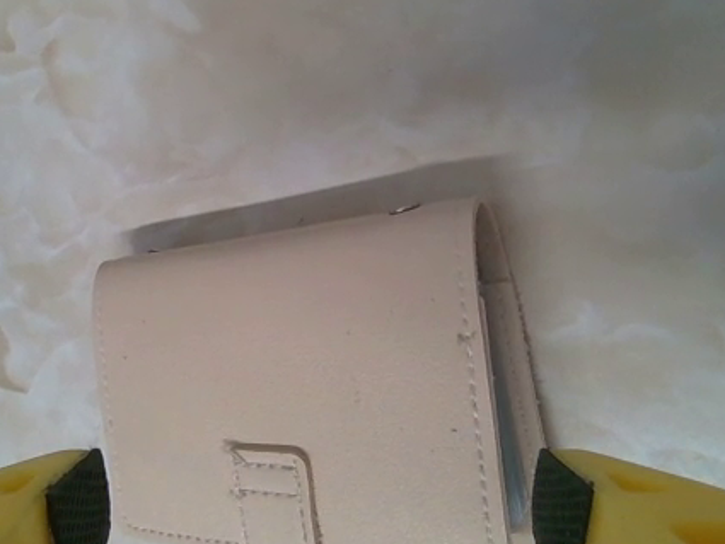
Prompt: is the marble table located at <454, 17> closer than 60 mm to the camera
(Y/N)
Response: N.

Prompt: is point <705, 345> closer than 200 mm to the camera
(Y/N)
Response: Y.

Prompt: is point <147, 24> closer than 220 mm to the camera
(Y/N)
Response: Y.

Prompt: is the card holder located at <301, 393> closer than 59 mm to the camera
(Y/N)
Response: N.

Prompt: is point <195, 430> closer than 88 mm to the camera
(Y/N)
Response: N.

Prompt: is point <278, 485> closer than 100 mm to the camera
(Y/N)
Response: N.

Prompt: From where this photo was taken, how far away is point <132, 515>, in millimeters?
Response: 173

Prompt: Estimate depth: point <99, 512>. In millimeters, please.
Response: 91

